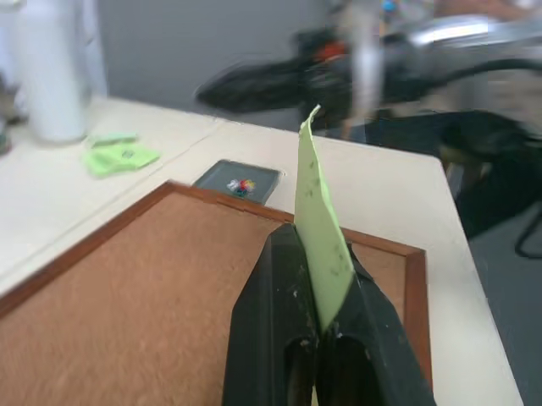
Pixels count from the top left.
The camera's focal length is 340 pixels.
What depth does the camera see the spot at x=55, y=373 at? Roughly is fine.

Around 19 cm.

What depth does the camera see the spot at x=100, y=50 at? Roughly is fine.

Around 81 cm.

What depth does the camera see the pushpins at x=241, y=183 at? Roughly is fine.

Around 42 cm.

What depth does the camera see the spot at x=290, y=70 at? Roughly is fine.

Around 21 cm.

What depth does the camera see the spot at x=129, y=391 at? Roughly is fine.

Around 19 cm.

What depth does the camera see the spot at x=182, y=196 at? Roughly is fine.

Around 38 cm.

